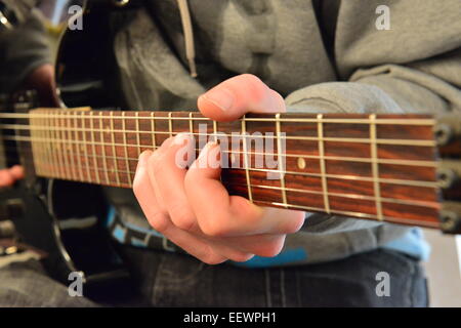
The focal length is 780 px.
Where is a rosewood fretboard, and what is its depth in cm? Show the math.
Position in the image: (308, 158)
Edge pixels: (32, 136), (434, 173)
Size in pixels = sqrt((434 - 32)**2 + (173 - 136)**2) = 404 px
Real size ~ 38.0 cm
Distance from the camera = focal length * real size / size in pixels = 780 * 38.0 / 404 = 73.4 cm
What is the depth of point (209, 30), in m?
1.090
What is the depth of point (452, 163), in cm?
63.8
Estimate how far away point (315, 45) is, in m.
1.055
